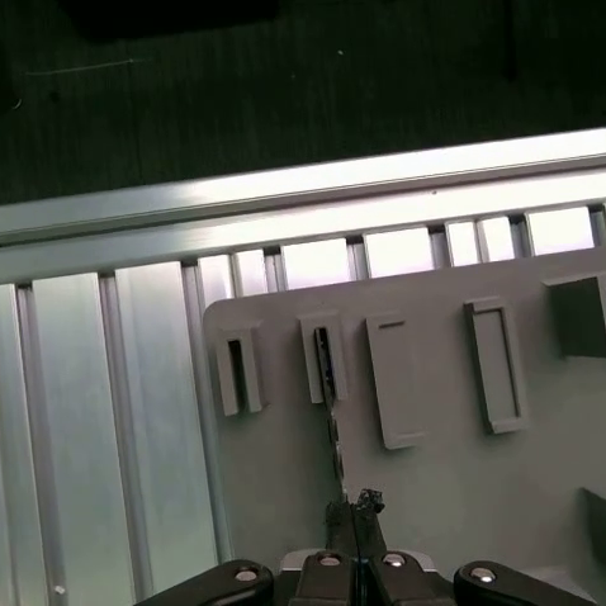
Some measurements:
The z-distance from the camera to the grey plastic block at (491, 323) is 22.3 cm.
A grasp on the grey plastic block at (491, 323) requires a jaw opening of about 1.9 cm.
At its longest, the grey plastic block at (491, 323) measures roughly 5.9 cm.
